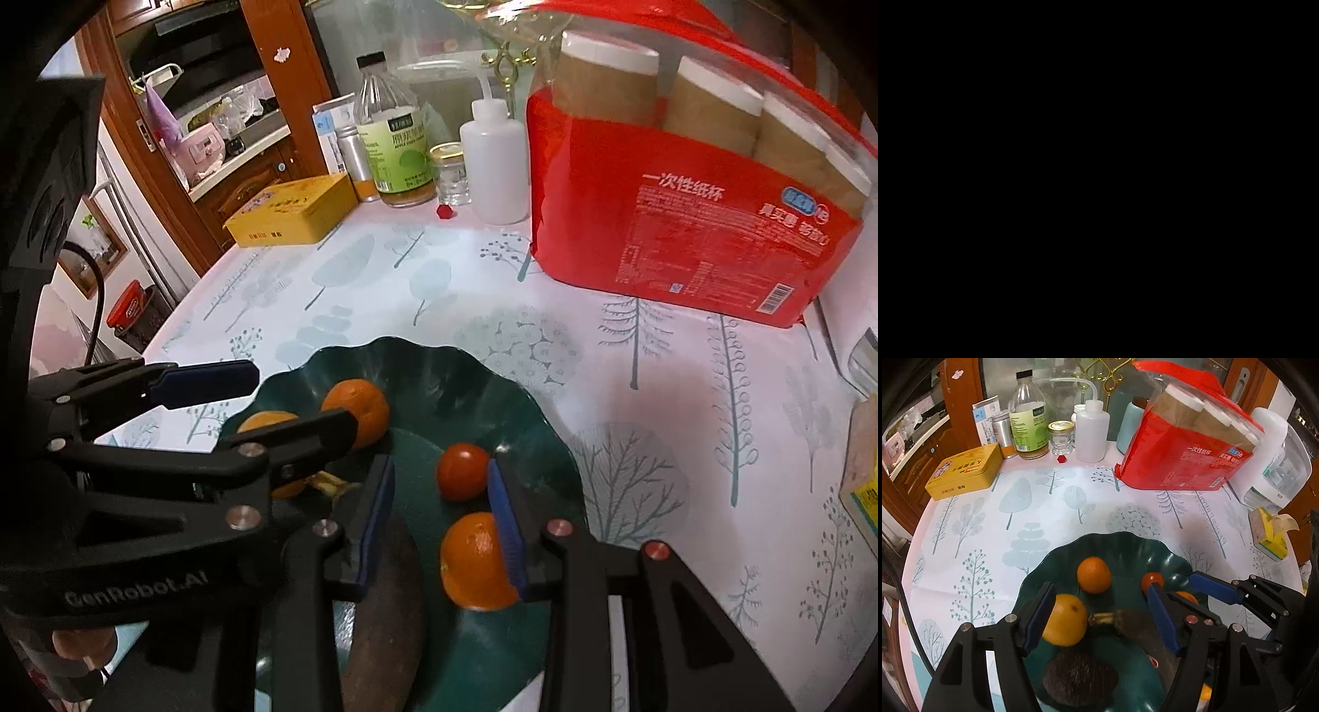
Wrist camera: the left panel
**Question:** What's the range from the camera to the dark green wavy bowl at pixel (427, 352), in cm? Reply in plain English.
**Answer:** The camera sees the dark green wavy bowl at pixel (427, 352) at a depth of 20 centimeters.

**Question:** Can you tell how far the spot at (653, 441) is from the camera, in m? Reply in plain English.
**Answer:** Measured from the camera, the spot at (653, 441) is 0.17 meters away.

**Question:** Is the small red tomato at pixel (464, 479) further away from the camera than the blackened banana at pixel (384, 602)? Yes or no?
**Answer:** yes

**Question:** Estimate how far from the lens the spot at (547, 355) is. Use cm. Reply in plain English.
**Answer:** From the lens, the spot at (547, 355) is about 22 centimeters away.

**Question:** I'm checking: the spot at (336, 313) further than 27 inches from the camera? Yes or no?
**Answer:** no

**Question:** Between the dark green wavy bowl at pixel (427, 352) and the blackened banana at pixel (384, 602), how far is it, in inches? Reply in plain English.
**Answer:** The distance separating the blackened banana at pixel (384, 602) and the dark green wavy bowl at pixel (427, 352) is roughly 6 inches.

